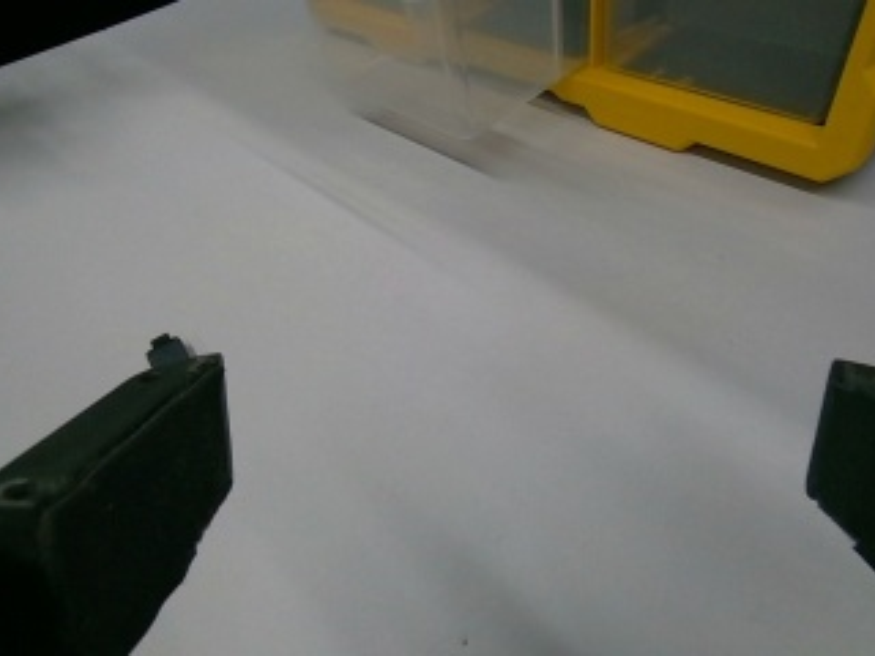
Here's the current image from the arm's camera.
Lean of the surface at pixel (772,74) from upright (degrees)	10
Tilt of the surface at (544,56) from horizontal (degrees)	85
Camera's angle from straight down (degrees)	43
